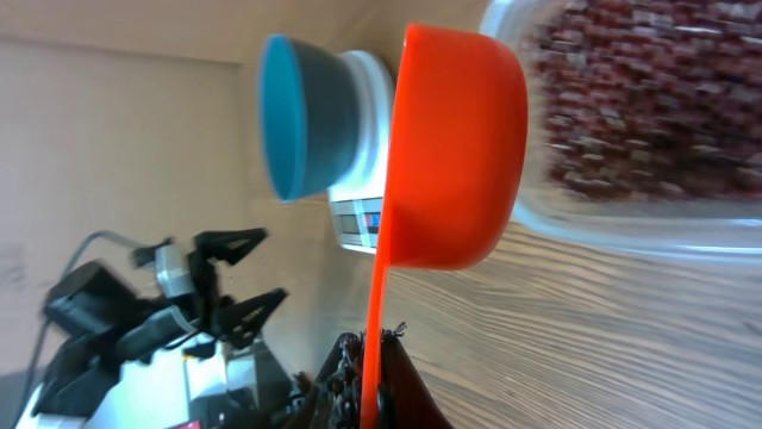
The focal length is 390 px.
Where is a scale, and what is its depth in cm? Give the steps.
Pixel: (355, 192)
Opposite edges: (351, 249), (369, 54)
Size in pixels = sqrt((369 - 351)^2 + (249 - 54)^2) = 196 px
Real size: about 22.3 cm
Distance from the camera = focal length * real size / size in pixels = 390 * 22.3 / 196 = 44.4 cm
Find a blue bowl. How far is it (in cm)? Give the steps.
Pixel: (307, 97)
Opposite edges: (308, 44), (308, 194)
Size in pixels = 194 - 44 = 150 px
Real size: about 13.6 cm
Distance from the camera = focal length * real size / size in pixels = 390 * 13.6 / 150 = 35.4 cm
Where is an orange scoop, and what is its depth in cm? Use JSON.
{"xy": [458, 118], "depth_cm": 9.3}
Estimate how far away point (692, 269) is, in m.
0.176
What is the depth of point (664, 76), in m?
0.142
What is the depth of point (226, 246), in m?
0.490
